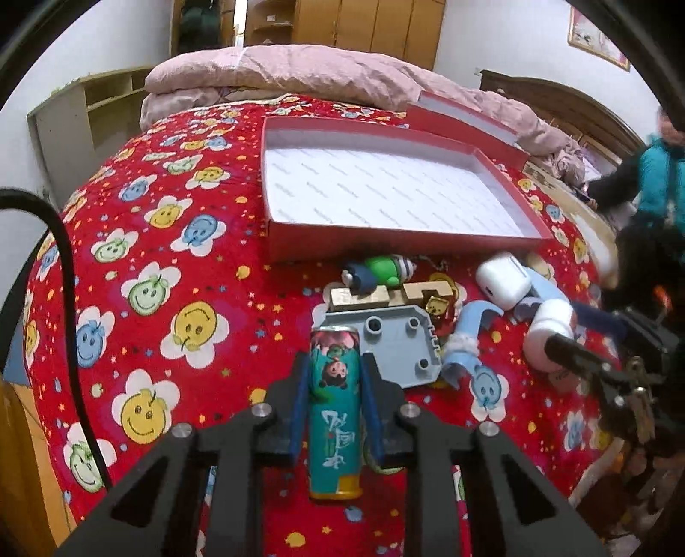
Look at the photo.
Not the pixel distance, the real one: how far is pixel [191, 304] from pixel [332, 355]? 87 millimeters.
What's the straight distance from pixel [520, 425] over to pixel [389, 145]? 300 millimeters.
How far away does pixel [389, 145] sit from the point where this was shot? 266 millimeters.
Give me the range from the camera to pixel [234, 358]. 126 millimeters.
Depth to pixel [320, 478], please. 91 millimeters.
Taking depth into account, what's the distance between pixel [397, 258] and pixel [234, 358]? 110 millimeters.
I'd like the distance from the camera to pixel [191, 304]. 137 millimeters.
Camera distance of pixel [520, 425]? 123 millimeters.
